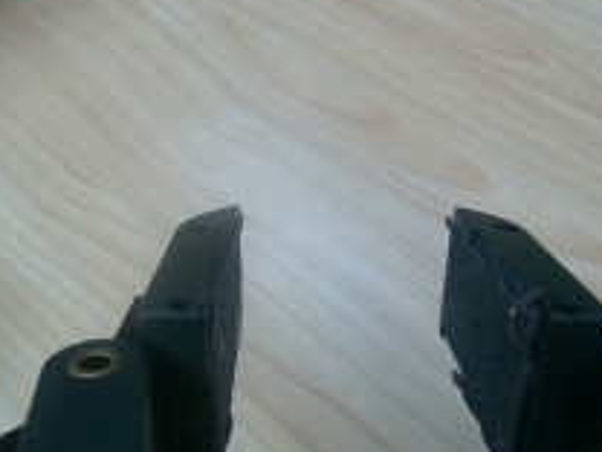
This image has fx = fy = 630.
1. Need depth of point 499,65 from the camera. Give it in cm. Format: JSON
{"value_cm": 25.5}
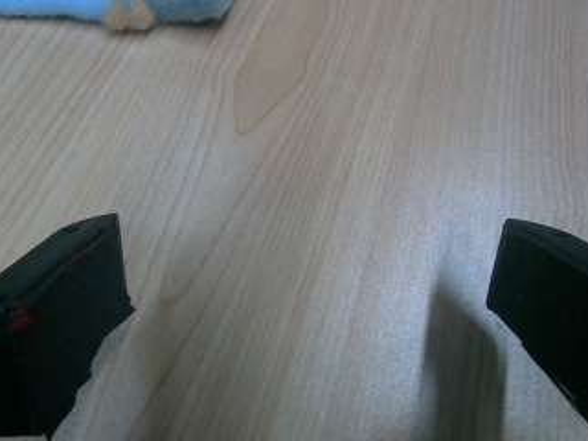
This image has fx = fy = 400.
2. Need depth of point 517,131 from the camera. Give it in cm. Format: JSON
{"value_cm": 13.0}
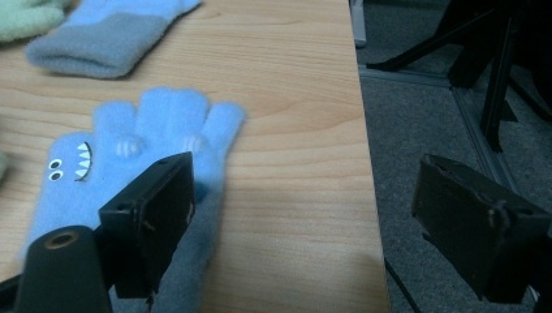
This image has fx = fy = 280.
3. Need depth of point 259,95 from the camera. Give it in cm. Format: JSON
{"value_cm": 16.9}
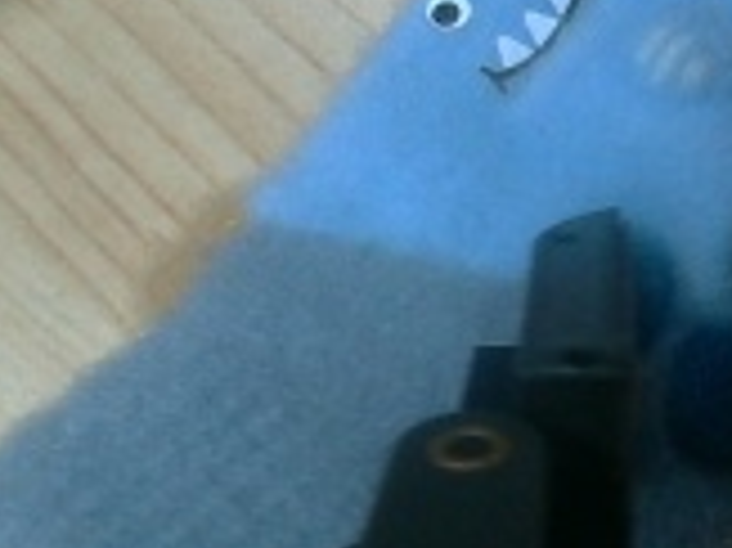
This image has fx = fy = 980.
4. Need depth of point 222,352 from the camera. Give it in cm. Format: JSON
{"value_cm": 10.2}
